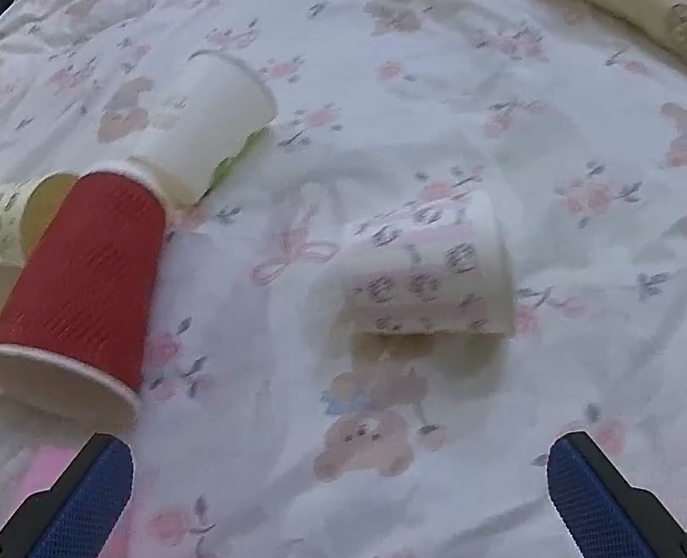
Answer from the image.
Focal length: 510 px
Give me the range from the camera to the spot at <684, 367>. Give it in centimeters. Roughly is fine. 20 cm
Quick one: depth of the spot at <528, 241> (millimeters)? 261 mm
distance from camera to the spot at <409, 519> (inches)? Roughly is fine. 8 in
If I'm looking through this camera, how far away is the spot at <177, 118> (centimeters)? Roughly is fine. 27 cm
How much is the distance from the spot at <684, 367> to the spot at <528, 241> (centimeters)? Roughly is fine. 11 cm
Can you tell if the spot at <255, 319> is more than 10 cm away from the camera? yes
